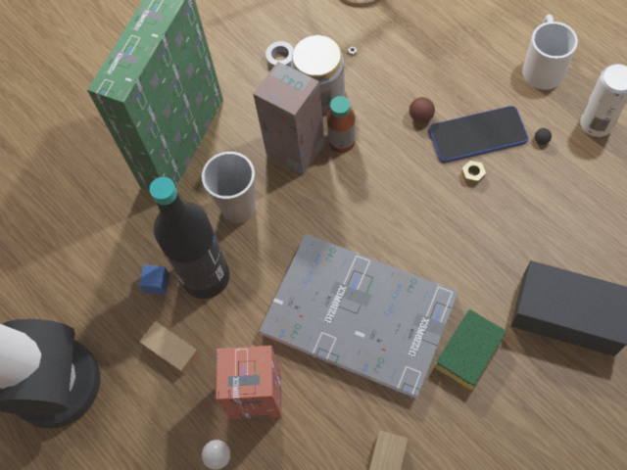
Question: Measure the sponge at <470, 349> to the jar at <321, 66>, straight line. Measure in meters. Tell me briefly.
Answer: Around 0.49 m, point to point.

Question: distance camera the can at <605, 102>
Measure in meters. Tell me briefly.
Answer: Estimated at 1.24 m.

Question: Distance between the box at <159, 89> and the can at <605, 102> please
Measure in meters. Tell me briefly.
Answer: roughly 0.67 m

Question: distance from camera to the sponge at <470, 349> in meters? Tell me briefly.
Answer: Roughly 1.17 m from the viewpoint.

